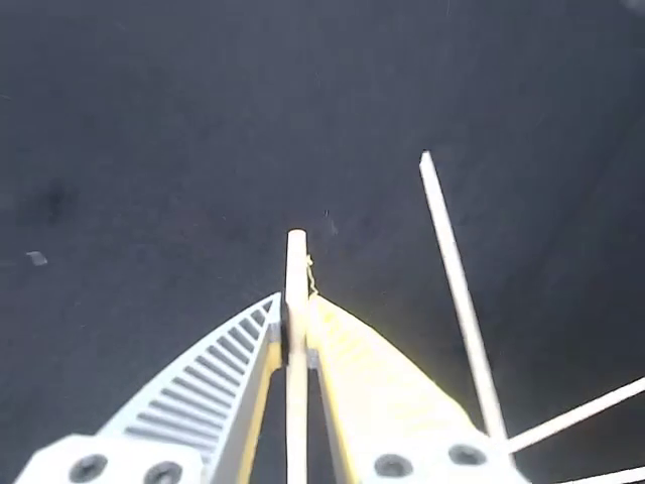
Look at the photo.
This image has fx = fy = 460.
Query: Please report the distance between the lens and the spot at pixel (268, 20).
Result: 28.5cm
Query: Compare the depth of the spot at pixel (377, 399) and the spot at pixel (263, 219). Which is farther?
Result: the spot at pixel (263, 219)
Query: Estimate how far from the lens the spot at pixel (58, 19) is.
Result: 28.4cm
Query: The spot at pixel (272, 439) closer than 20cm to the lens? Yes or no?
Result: no
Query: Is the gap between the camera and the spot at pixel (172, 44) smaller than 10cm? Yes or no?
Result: no
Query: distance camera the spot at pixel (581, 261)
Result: 27.0cm
